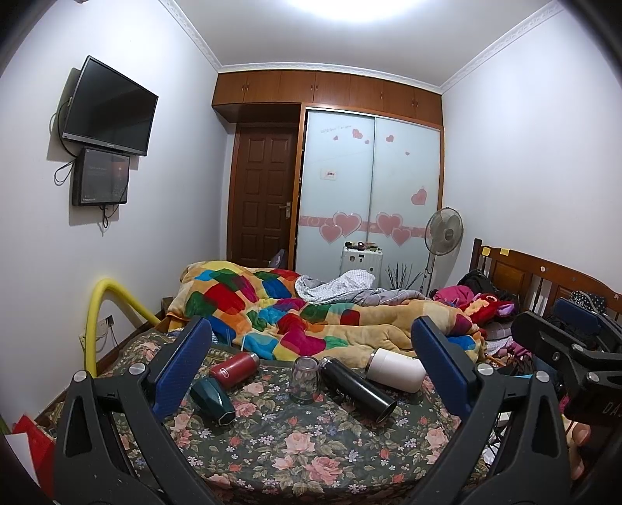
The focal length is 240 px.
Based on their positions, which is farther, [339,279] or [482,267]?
[482,267]

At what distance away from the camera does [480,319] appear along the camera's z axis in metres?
0.958

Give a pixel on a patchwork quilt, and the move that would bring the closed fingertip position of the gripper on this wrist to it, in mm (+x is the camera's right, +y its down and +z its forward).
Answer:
(296, 315), offset (-63, 227, 812)

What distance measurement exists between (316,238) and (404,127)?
1.537 meters

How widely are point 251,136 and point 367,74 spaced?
5.366 ft

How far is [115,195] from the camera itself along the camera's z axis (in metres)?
0.980

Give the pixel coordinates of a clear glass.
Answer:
(303,374)

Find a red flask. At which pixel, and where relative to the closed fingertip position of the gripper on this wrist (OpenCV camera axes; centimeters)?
(234, 364), offset (-17.4, 22.3, 34.7)

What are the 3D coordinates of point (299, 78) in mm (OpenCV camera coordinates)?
(-130, -1827, 2067)

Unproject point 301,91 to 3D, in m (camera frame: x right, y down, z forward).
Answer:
(-0.107, -1.662, 2.096)

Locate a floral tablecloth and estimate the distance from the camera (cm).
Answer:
(311, 447), 32.6 cm

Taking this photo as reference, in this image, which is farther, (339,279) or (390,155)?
(390,155)

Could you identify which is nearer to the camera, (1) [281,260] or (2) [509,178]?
(2) [509,178]

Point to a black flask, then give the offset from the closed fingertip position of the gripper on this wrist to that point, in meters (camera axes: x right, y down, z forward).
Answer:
(358,389), offset (0.095, 0.248, 0.292)

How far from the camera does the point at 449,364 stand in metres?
0.072

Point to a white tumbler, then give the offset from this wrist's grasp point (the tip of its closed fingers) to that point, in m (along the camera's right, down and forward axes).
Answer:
(397, 369), offset (0.192, 0.233, 0.335)

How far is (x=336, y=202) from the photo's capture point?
7.668 feet

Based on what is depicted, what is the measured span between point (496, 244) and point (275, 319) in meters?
1.599

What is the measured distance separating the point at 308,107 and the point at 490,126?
174.8cm

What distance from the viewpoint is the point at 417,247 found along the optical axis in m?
2.359

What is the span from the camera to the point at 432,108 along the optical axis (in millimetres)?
2103

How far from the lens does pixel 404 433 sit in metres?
0.348

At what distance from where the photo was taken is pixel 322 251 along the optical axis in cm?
241.3
